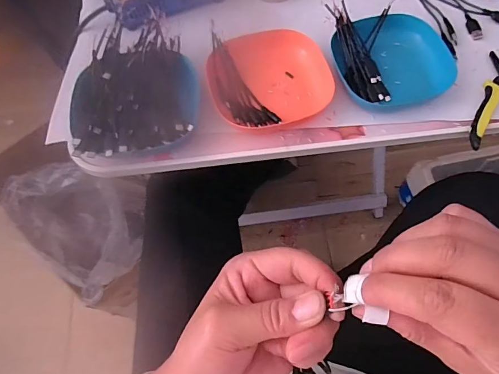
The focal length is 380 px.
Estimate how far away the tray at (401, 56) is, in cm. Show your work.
Edges: (334, 60), (456, 60)
True size ≈ 15.1 cm
Apparent size = 456 - 334 = 122 px
Depth = focal length * true size / apparent size = 380 * 15.1 / 122 = 47.0 cm
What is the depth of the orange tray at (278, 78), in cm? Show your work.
Edges: (206, 77), (334, 77)
True size ≈ 15.2 cm
Apparent size = 334 - 206 = 128 px
Depth = focal length * true size / apparent size = 380 * 15.2 / 128 = 45.1 cm
